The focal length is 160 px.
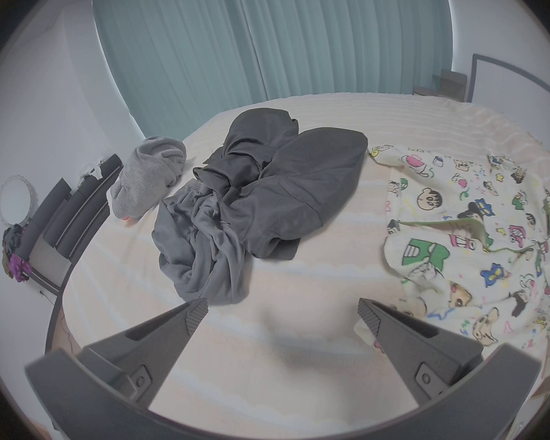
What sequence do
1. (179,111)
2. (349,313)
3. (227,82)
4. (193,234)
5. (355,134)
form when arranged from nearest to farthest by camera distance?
(349,313) → (193,234) → (355,134) → (227,82) → (179,111)

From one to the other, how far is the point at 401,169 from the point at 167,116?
7.201 ft

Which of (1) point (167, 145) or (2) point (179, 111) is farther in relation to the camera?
(2) point (179, 111)

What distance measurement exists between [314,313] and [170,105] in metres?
2.154

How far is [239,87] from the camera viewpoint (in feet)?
3.779

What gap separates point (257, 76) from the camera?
1058mm

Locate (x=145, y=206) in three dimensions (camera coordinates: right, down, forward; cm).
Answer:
(-32.5, -3.3, 33.8)

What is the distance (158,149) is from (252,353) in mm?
491

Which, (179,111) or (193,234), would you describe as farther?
(179,111)

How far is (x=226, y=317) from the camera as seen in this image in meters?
0.156

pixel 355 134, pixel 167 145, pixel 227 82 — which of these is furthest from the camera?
pixel 227 82

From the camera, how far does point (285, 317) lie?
145 millimetres

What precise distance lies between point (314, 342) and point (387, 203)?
202 millimetres

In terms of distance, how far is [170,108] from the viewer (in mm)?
1363

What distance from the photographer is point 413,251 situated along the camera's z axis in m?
0.121

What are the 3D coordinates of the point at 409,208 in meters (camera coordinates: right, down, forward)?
(0.189, -0.017, 0.183)

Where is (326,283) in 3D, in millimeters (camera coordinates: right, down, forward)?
(54, 67, 158)

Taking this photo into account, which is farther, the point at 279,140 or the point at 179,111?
the point at 179,111

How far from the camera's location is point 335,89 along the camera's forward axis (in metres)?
1.044

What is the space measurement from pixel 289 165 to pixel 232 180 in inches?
3.47

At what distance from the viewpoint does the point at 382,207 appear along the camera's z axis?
0.199m

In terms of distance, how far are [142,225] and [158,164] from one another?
15.3 centimetres

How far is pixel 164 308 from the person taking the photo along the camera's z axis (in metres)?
0.174
